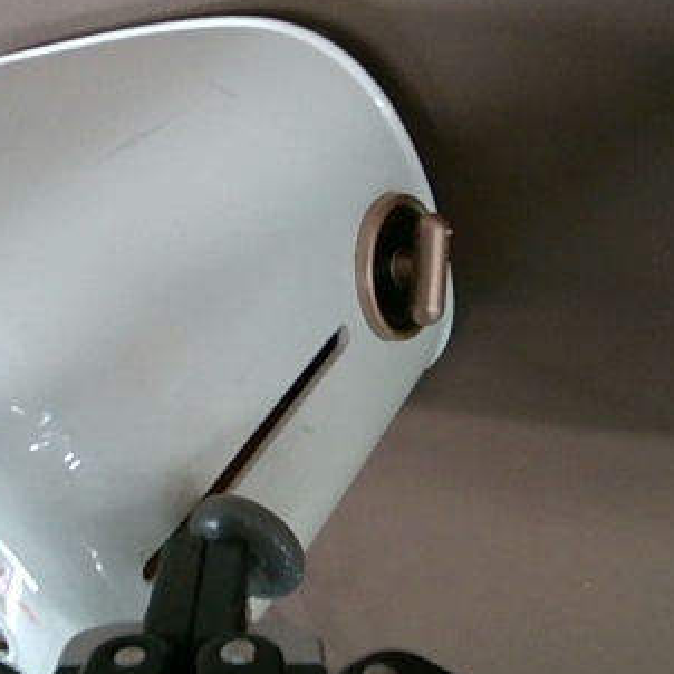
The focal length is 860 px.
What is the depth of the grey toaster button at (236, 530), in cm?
16.0
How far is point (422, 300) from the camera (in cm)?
22.7
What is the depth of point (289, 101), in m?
0.218
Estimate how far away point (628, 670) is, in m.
0.354
